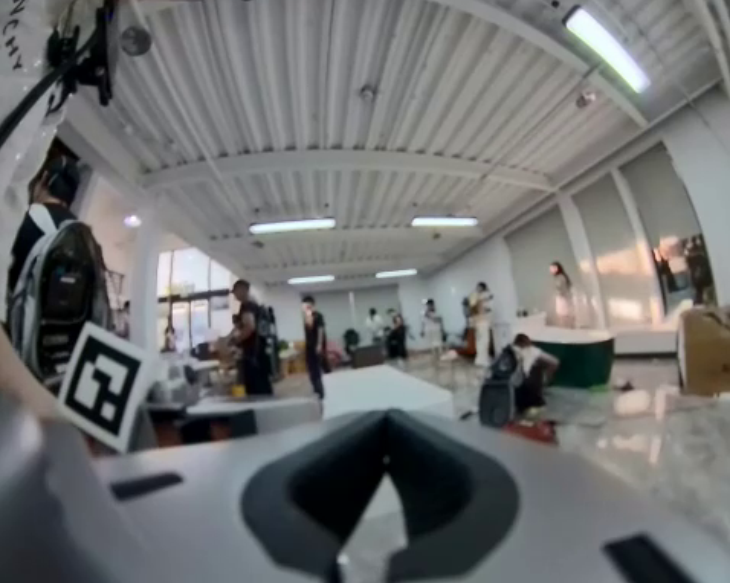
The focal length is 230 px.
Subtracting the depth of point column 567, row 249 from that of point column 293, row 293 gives 337 centimeters.
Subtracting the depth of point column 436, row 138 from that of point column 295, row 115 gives -43 centimeters.
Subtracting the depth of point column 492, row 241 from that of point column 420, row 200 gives -116 centimeters.
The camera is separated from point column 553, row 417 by 145 centimeters.
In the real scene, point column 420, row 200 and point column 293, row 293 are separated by 432 centimeters, point to point.
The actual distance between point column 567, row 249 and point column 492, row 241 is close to 189 centimeters.
